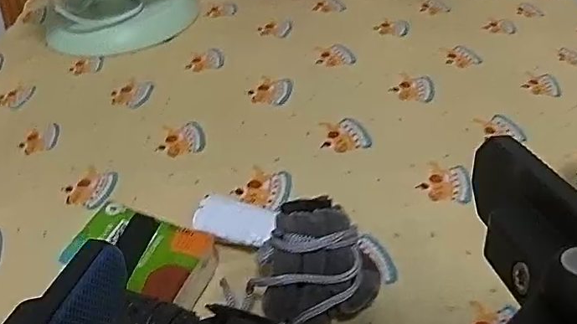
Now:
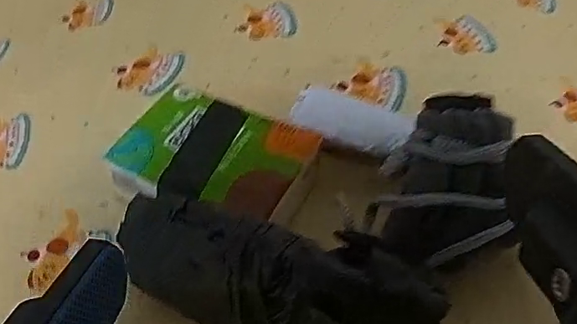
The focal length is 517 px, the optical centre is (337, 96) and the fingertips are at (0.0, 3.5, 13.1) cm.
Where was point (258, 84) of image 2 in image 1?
[173, 195]
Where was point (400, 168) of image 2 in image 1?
[267, 258]
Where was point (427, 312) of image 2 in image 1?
out of view
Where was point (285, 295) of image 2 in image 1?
out of view
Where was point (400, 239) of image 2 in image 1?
[272, 307]
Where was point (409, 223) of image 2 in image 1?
[277, 296]
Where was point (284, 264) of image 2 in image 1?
out of view
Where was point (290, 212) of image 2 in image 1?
[194, 294]
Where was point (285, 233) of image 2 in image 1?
[176, 307]
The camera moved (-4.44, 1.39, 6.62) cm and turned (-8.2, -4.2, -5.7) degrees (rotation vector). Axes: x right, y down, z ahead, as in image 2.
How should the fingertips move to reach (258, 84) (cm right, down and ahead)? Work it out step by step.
Match in image 1: (173, 195)
Lens distortion: too large to triangulate
Estimated depth ≈ 26.0 cm
Right of the camera = (x - centre x) · depth / focal length = (258 - 337) · 26.0 / 517 = -4.0 cm
Down from the camera = (y - centre y) · depth / focal length = (84 - 96) · 26.0 / 517 = -0.6 cm
From the fingertips = (right, down, depth) - fingertips = (-4.0, -0.6, 26.0) - (0.0, 3.5, 13.1) = (-4.0, -4.1, 12.9) cm
Between the fingers? no
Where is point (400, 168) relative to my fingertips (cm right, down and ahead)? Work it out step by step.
Match in image 1: (267, 258)
Lens distortion: small
Without the rotation = (267, 258) rotated by (8.2, 4.2, 5.7) degrees = (295, 173)
Shift in x = 295 - 400 = -105 px
Pixels from centre = 295 - 337 = -42 px
Depth = (focal length · move right - pixels from centre · move ahead) / shift = (517 · (-4.44) - (-42) · 6.62) / (-105) = (-2295.48 - (-278.04)) / (-105) = -2017.44 / (-105) = 19.2 cm
Right of the camera = (x - centre x) · depth / focal length = (400 - 337) · 19.2 / 517 = 2.3 cm
Down from the camera = (y - centre y) · depth / focal length = (168 - 96) · 19.2 / 517 = 2.7 cm
From the fingertips = (right, down, depth) - fingertips = (2.3, 2.7, 19.2) - (0.0, 3.5, 13.1) = (2.3, -0.8, 6.1) cm
Between the fingers? no
